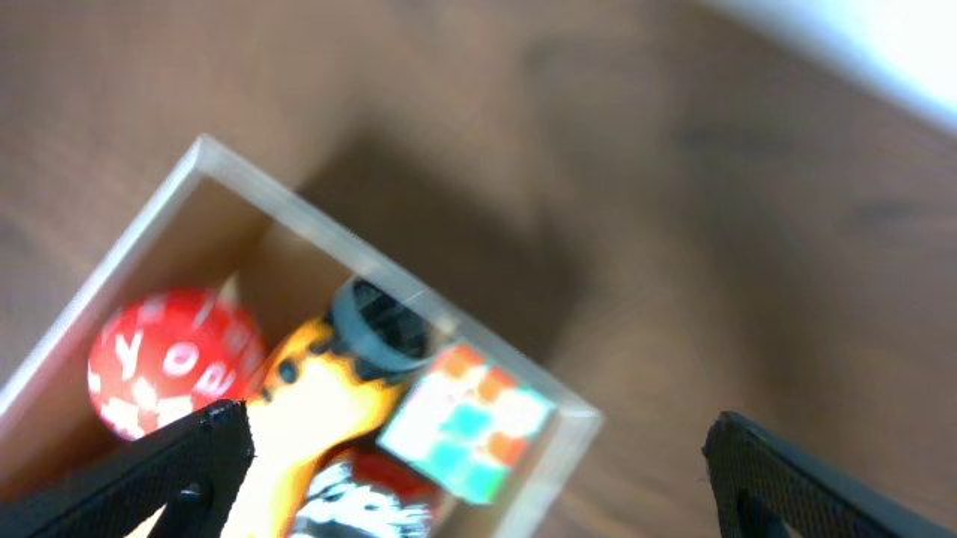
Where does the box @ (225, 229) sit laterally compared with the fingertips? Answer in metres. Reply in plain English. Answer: 0.123 m to the left, approximately.
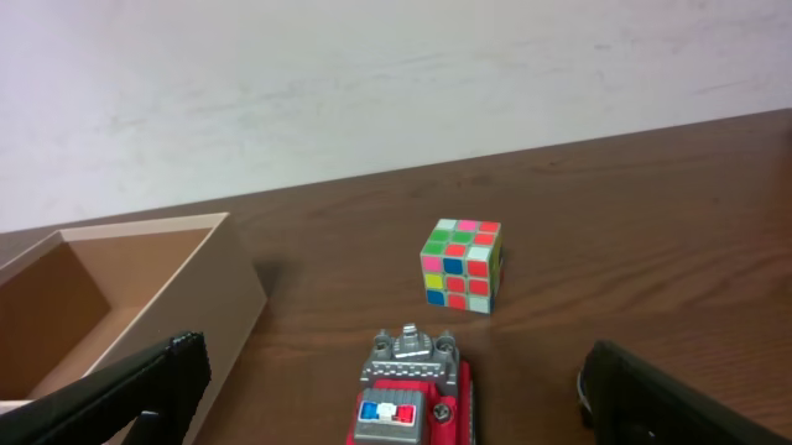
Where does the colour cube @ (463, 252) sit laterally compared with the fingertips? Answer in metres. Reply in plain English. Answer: 0.054 m to the right, approximately.
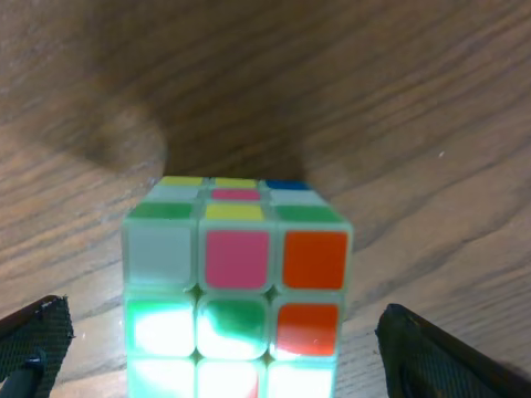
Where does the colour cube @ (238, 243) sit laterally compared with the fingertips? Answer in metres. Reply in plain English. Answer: 0.004 m to the right, approximately.
